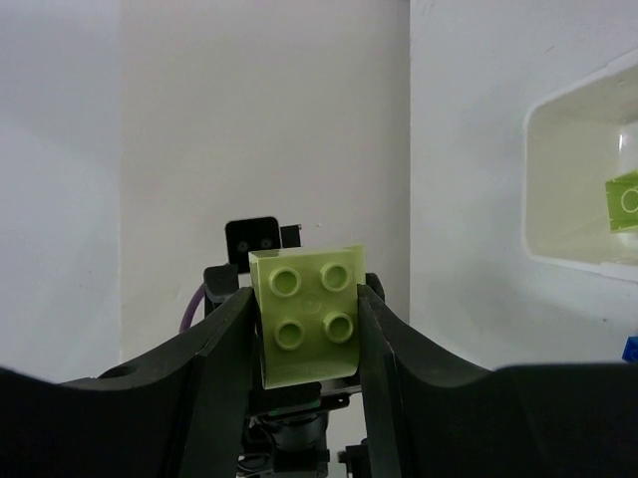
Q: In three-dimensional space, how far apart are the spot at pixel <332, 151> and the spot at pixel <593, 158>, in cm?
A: About 55.9 centimeters, straight-line.
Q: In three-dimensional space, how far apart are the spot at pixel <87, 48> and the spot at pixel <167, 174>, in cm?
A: About 27.7 centimeters, straight-line.
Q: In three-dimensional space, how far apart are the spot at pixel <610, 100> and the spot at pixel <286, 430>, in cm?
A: About 29.6 centimeters, straight-line.
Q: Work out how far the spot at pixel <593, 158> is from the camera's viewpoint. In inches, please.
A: 9.6 inches or so.
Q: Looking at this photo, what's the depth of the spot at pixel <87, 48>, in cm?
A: I'd say 72.9 centimeters.
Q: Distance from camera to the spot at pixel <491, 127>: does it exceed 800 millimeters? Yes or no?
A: no
